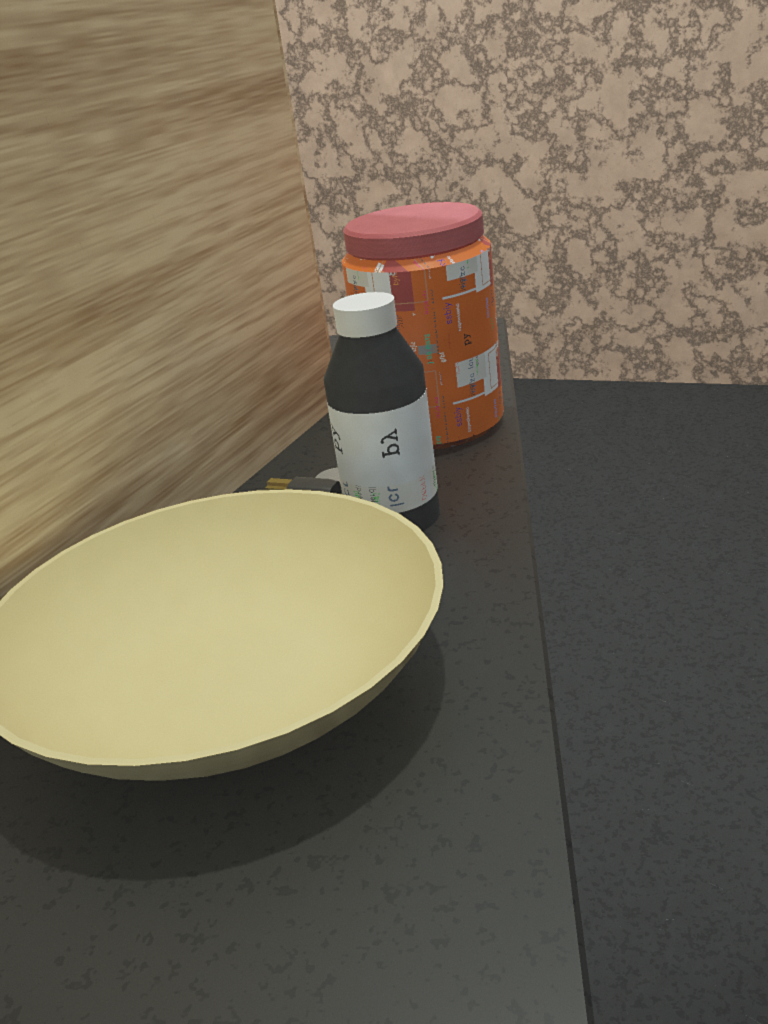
Q1. Give the range difference of the jar at pixel (437, 305) relative to the bowl at pixel (212, 633). (in inches)
A1. 4.2

Q2. How much deeper does the spot at pixel (275, 234) sit in the image than the spot at pixel (226, 802) in inches?
A2. 9.5

Q3. The bottle at pixel (380, 411): more than 10 inches from the lens or not?
A3. yes

Q4. The spot at pixel (561, 339) — depth in inches?
A4. 112.2

